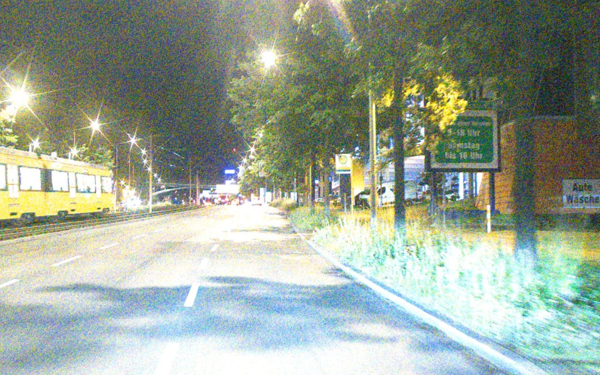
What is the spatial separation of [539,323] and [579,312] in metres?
0.53

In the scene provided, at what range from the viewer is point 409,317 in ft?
34.6

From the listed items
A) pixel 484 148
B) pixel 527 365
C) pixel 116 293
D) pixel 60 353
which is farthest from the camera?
pixel 484 148

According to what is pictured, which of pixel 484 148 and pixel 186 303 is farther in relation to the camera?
pixel 484 148

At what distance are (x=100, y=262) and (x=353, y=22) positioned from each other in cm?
805

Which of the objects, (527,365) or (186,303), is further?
(186,303)

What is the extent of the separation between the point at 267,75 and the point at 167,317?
2746cm

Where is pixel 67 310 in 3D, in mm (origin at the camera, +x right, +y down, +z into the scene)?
(-3177, 1600, 10579)

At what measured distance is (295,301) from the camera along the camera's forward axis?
1196 cm

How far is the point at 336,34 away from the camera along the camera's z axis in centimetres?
1934

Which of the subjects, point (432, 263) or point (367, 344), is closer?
point (367, 344)

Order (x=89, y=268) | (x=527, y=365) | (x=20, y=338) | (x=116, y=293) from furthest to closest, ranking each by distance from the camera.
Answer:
1. (x=89, y=268)
2. (x=116, y=293)
3. (x=20, y=338)
4. (x=527, y=365)

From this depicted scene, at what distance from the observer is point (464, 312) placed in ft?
31.9

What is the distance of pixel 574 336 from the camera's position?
7613 millimetres

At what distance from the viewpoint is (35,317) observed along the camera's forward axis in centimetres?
1004

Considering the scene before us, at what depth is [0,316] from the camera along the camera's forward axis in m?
9.94

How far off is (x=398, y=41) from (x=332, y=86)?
2080cm

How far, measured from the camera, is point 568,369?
271 inches

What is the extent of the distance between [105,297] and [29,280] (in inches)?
112

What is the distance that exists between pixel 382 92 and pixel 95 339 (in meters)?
14.7

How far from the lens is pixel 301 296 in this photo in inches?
496

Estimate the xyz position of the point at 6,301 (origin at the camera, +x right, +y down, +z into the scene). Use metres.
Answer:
(-4.32, 1.59, 11.35)

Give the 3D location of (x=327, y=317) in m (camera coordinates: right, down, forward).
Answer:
(0.36, 1.65, 10.49)
